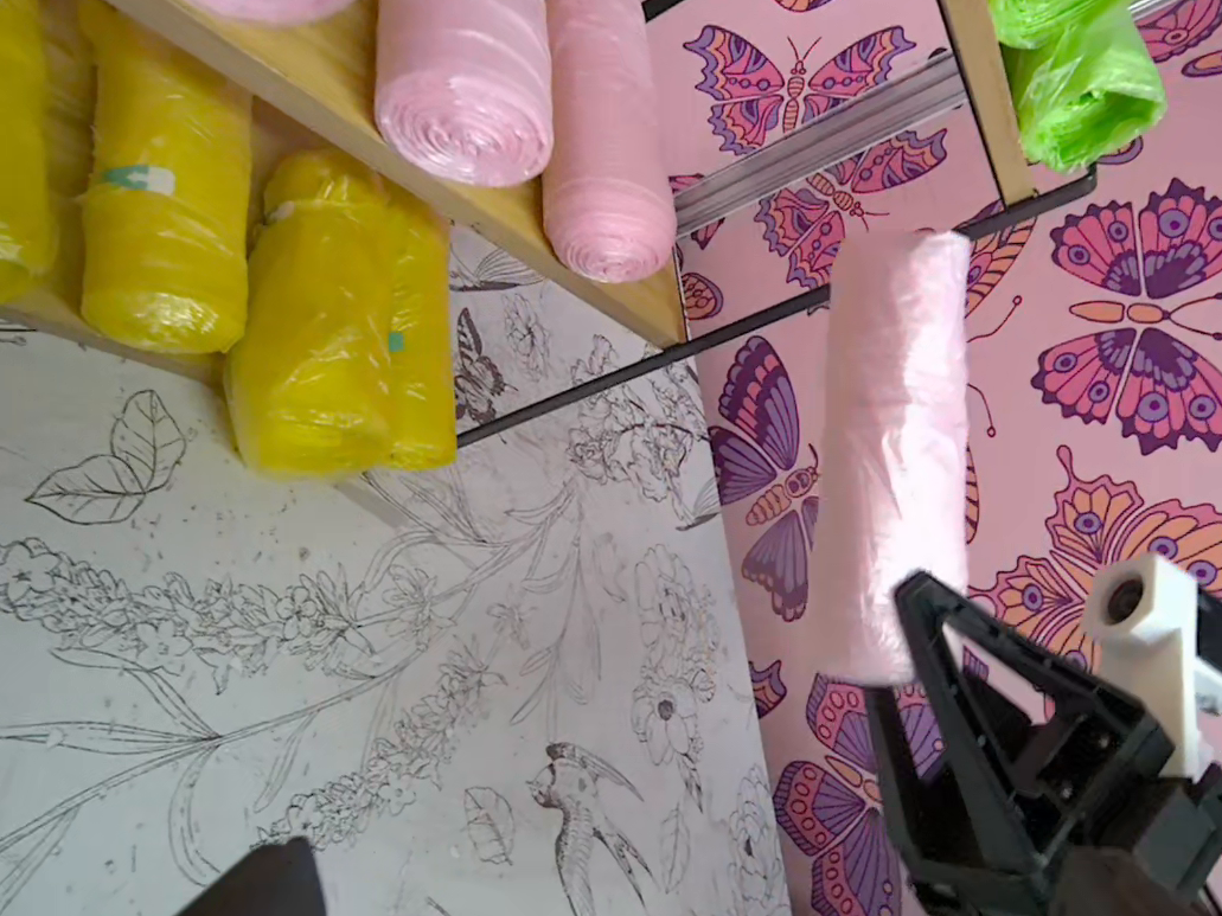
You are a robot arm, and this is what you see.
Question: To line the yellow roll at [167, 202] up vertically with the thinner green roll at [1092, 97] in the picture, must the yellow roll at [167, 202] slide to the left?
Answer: no

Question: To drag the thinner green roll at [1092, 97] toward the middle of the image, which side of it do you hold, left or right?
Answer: left

